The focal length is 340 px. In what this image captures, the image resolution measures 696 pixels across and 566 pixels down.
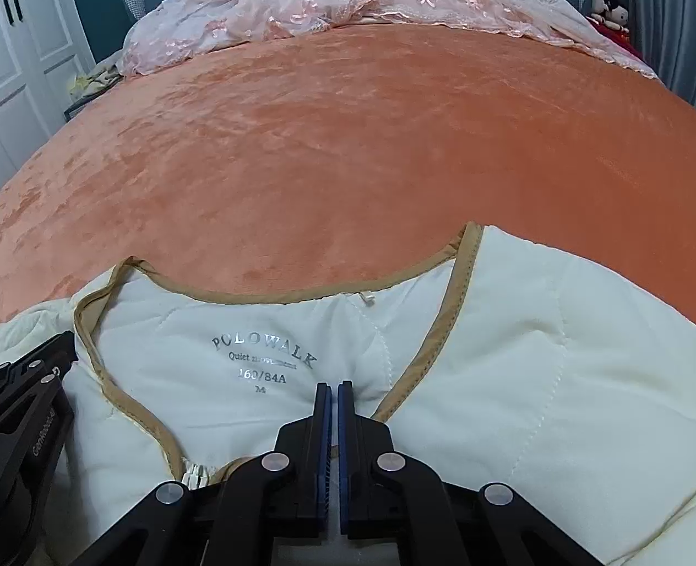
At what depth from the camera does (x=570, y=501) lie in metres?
0.074

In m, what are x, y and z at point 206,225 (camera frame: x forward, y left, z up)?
(0.178, 0.078, 0.033)

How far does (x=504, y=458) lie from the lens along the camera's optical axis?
0.089 metres

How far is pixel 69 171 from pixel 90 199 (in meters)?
0.158

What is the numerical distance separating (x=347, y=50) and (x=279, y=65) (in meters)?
0.110

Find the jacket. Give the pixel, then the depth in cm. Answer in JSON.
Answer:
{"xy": [531, 360], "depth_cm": 10.7}

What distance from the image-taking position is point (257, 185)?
197mm

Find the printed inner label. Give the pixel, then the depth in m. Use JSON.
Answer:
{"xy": [261, 360], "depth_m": 0.119}

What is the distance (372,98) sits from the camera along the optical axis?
0.910 feet

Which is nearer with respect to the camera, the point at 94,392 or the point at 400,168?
the point at 94,392

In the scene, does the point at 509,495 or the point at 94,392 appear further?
the point at 94,392

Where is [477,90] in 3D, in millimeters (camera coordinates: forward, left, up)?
(289, -128, 195)

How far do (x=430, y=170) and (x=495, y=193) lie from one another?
40 mm

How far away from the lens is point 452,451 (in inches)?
3.69

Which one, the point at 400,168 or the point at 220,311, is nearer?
the point at 220,311

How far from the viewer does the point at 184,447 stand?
100 mm

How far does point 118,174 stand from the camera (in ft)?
0.841

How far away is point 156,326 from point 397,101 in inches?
10.06

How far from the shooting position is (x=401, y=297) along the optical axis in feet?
0.426
